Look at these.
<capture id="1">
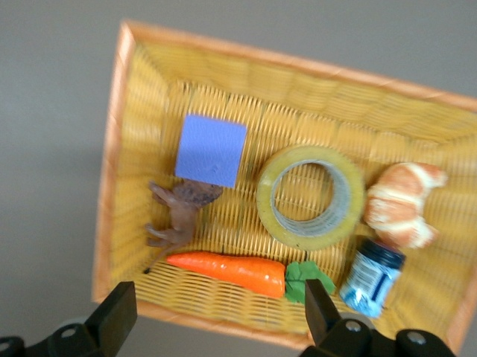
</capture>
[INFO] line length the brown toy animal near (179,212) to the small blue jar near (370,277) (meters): 0.22
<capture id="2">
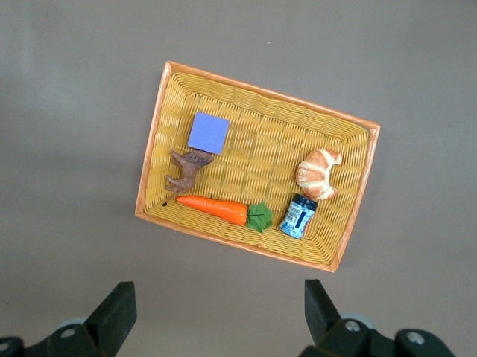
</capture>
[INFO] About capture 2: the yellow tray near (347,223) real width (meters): 0.39
